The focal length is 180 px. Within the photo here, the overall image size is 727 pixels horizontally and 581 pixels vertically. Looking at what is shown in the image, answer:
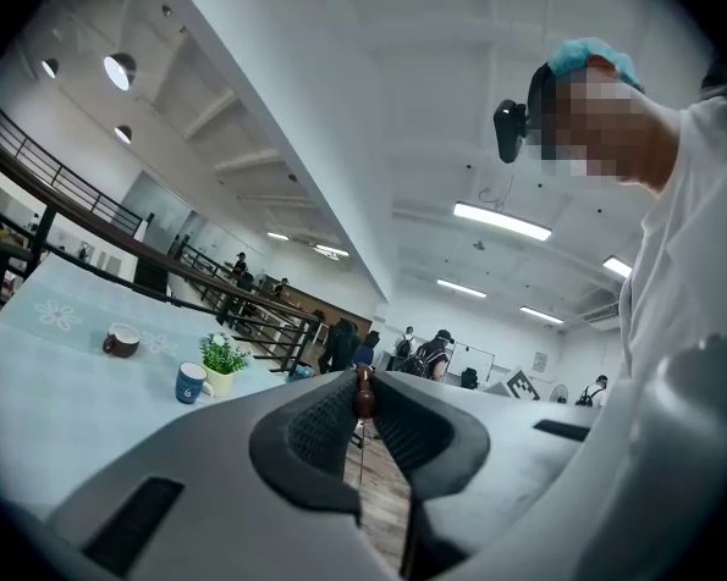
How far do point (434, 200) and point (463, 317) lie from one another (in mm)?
3710

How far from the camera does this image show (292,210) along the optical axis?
5.35 m

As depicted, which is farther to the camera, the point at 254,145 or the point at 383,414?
the point at 254,145

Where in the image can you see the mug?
(193,386)

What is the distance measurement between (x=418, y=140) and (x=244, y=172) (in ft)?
16.02

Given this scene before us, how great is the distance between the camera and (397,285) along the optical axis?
19.551 feet

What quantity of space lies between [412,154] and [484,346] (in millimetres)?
5302

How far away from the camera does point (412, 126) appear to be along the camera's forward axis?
1965 millimetres

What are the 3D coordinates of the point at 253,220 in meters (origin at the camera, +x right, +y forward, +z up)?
(-4.232, 6.200, 2.664)

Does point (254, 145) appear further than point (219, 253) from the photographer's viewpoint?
No

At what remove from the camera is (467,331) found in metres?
5.06

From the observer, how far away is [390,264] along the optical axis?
184.03 inches

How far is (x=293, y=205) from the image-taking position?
4869mm

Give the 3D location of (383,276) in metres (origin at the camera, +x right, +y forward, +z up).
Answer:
(0.474, 4.448, 0.340)

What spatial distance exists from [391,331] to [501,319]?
3.45m

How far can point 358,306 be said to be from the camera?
6020 millimetres

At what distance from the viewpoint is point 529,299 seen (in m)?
4.32

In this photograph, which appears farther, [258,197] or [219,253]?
[219,253]
